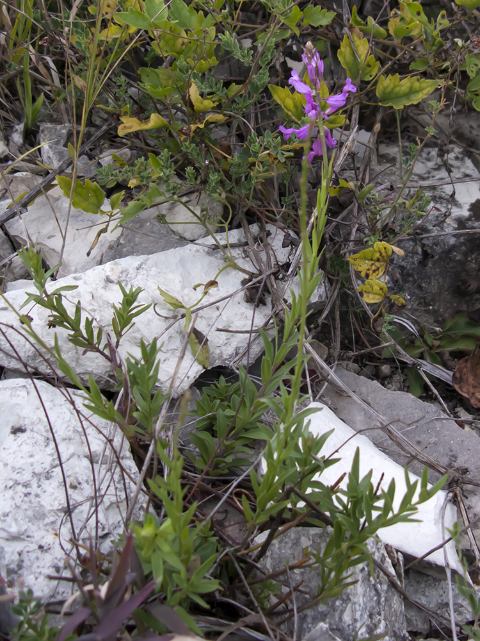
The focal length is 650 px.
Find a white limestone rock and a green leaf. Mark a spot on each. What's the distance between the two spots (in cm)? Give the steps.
White limestone rock: at (54, 228), depth ~ 42.6 cm
Green leaf: at (403, 90), depth ~ 39.7 cm
Difference in the image plane ~ 23.6 cm
Depth difference = 42.6 - 39.7 = 2.9 cm
Distance = sqrt(difference in the image plane**2 + depth difference**2) = sqrt(23.6**2 + 2.9**2) = 23.8 cm
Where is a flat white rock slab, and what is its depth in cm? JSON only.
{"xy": [390, 470], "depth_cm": 33.6}
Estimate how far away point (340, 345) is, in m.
0.420
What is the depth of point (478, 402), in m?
0.406
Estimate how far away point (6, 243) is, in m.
0.414
